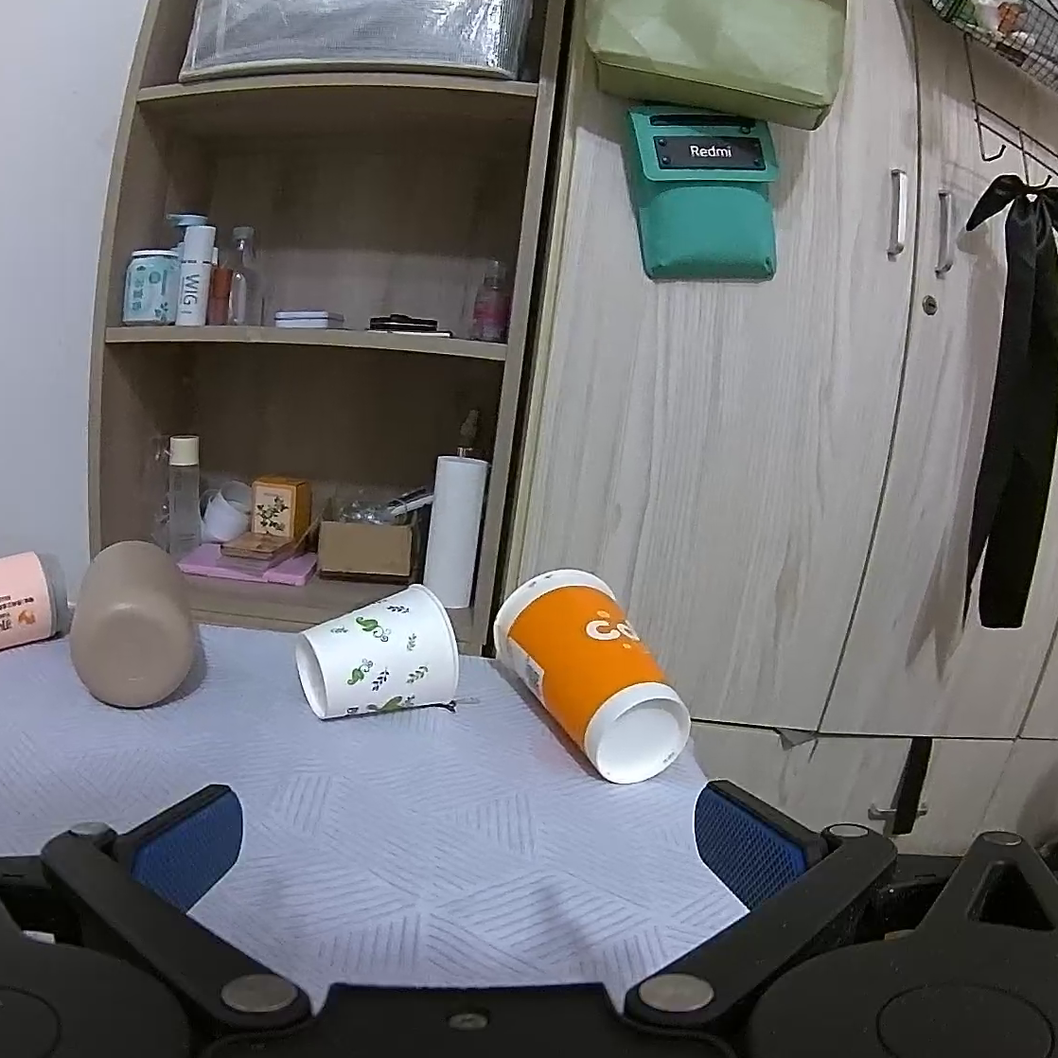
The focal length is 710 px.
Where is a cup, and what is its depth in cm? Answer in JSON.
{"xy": [566, 638], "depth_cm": 41.1}
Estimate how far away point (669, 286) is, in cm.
58.7
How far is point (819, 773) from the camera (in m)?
0.774
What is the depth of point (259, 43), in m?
0.538
